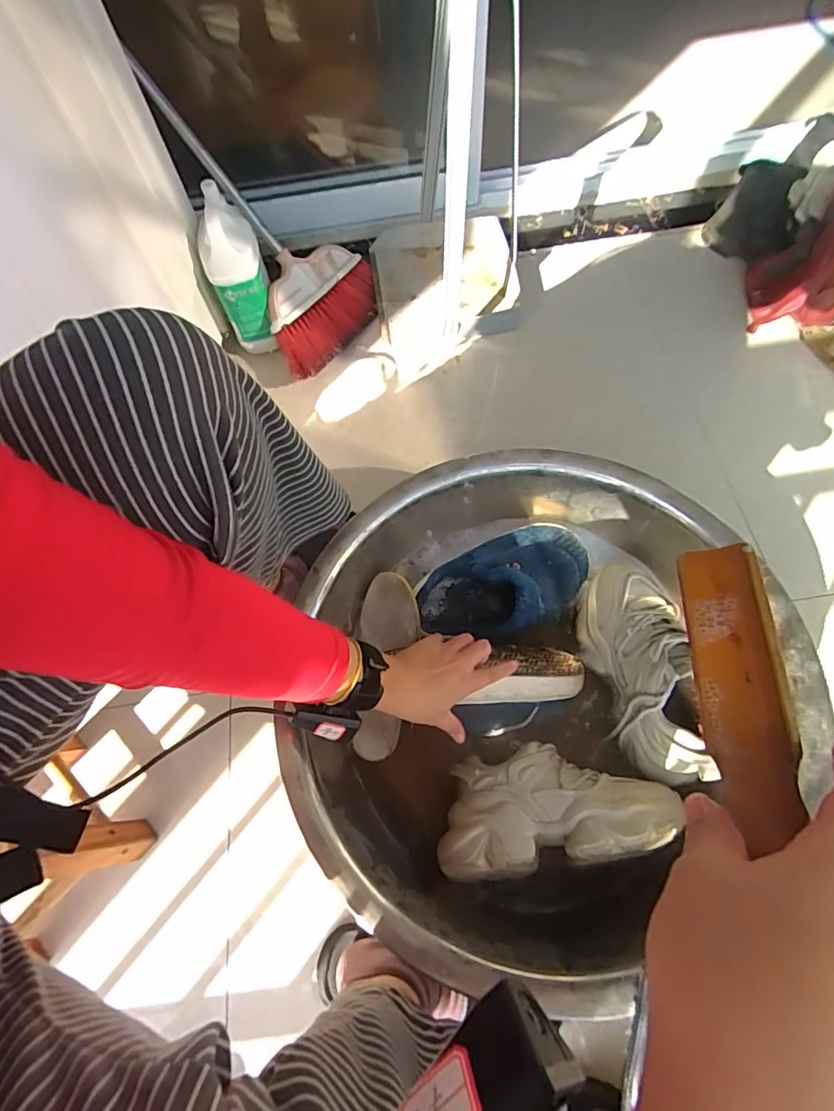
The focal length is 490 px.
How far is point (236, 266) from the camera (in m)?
0.802
